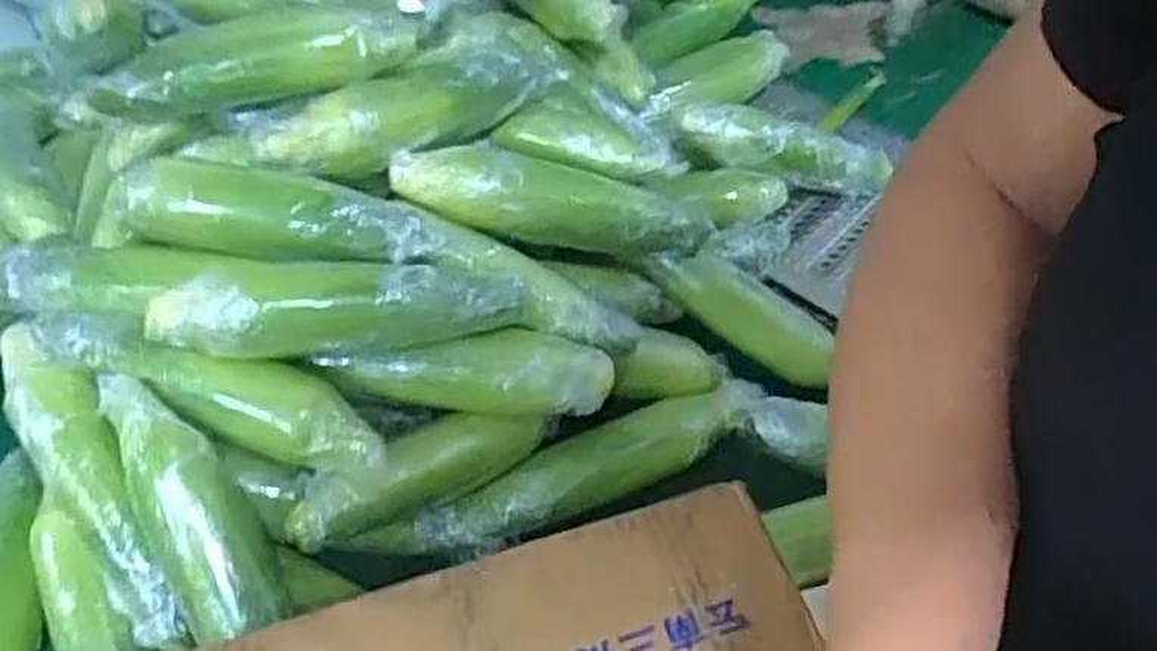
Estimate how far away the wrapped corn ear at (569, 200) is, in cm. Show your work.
Opposite edges: (392, 159), (697, 244)
True size ~ 23.3 cm
Size in the image = sqrt((697 - 392)**2 + (244 - 159)**2) = 317 px
Focal length ~ 900 px
Depth = focal length * true size / size in the image = 900 * 23.3 / 317 = 66.2 cm
